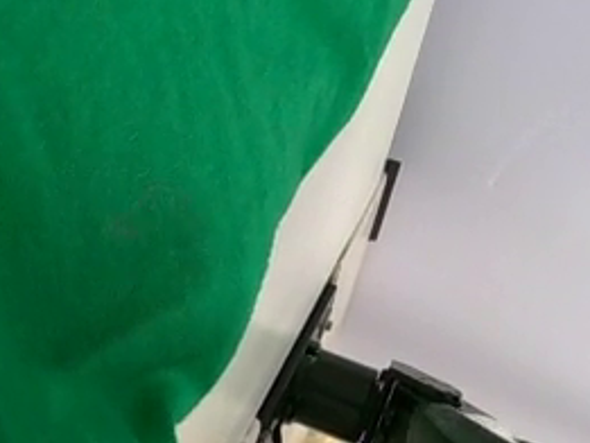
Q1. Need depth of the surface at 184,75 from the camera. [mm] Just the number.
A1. 137

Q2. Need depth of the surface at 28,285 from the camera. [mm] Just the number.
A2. 108

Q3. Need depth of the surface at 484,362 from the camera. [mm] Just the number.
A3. 1008

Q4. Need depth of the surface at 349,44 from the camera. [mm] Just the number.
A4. 230

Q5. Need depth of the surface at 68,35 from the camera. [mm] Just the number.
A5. 107

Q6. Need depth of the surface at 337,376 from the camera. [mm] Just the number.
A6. 663

